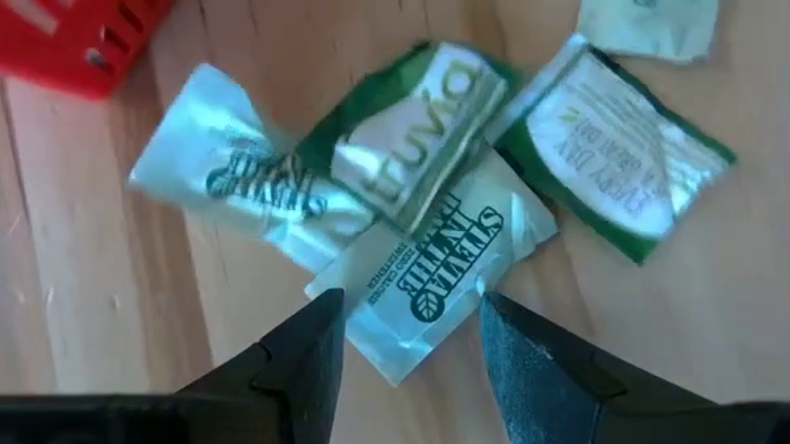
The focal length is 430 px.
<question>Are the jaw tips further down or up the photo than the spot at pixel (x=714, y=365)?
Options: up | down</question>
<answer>up</answer>
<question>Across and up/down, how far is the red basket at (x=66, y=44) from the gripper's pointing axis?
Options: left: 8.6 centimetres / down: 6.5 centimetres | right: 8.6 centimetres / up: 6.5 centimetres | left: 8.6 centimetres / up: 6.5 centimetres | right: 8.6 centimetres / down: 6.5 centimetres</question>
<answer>left: 8.6 centimetres / up: 6.5 centimetres</answer>
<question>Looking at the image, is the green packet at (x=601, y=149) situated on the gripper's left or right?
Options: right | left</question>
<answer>right</answer>
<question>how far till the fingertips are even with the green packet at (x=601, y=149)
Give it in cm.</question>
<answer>1.4 centimetres.</answer>
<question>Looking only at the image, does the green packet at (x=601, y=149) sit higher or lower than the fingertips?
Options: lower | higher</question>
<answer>higher</answer>
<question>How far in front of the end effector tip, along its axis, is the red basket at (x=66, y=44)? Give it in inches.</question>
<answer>0.6 inches.</answer>
